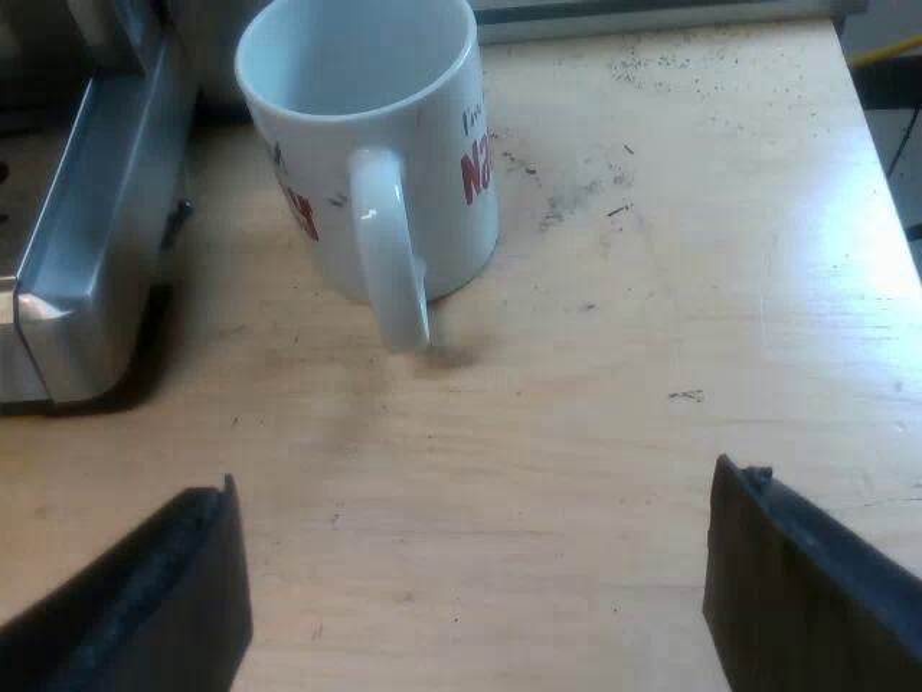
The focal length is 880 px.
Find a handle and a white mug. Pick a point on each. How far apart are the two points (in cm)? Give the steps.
Handle: pixel (392, 270), depth ≈ 27.5 cm
White mug: pixel (363, 90), depth ≈ 34.2 cm
Offset across the image ≈ 7.8 cm
Depth offset = 34.2 - 27.5 = 6.7 cm
Straight-line distance = sqrt(offset across the image^2 + depth offset^2) = sqrt(7.8^2 + 6.7^2) = 10.3 cm
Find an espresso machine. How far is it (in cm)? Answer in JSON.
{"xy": [97, 82], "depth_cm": 36.1}
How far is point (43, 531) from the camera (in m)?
0.311
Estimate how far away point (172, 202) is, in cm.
37.5
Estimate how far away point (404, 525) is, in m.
0.296
